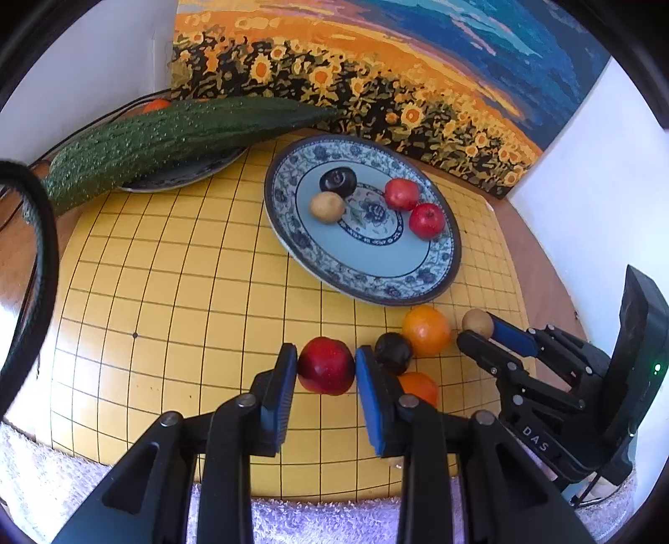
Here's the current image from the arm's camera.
Q1. Which is the more faraway one, the red fruit at column 326, row 366 or the spot at column 483, row 118?
A1. spot at column 483, row 118

Q2. which is deeper the spot at column 433, row 111 or the plate at column 439, row 289
A2. spot at column 433, row 111

Q3. Can you measure the plate at column 439, row 289 to the red fruit at column 326, row 366 (cm)? Just the number.
A3. 11.1

Q4. Estimate depth: the spot at column 412, row 266. Measure in cm. Just the number.
A4. 19.4

Q5. Checking: how far is the spot at column 399, row 204 from my camera right now (cm)? Just the number.
A5. 20.0

Q6. Give me the depth of the spot at column 170, row 120. Measure in cm. Just the number.
A6. 13.3

Q7. please estimate depth for the spot at column 281, row 91
Measure in cm. Just the number.
A7. 21.0

Q8. Estimate the distance between the camera and the spot at column 308, row 396. Measure in cm. Just the number.
A8. 14.1

